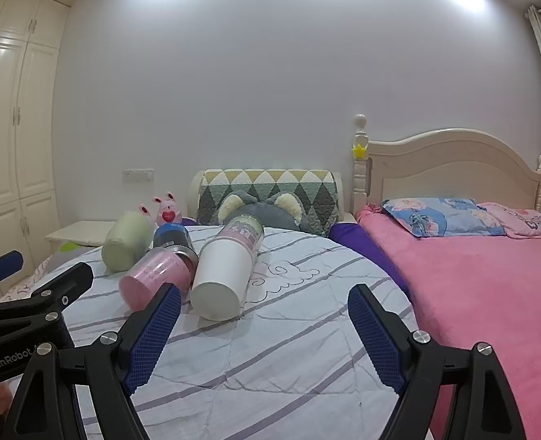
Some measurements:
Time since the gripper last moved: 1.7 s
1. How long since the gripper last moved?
The gripper last moved 1.7 s ago.
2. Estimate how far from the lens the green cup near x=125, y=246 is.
About 0.331 meters
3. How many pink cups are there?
There is one pink cup.
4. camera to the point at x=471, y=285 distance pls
About 0.522 meters
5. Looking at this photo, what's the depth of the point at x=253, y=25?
About 1.091 meters
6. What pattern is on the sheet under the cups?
The sheet has a striped pattern.
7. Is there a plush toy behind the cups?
Yes, there is a plush toy behind the cups.
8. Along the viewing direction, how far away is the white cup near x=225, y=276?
About 0.249 meters
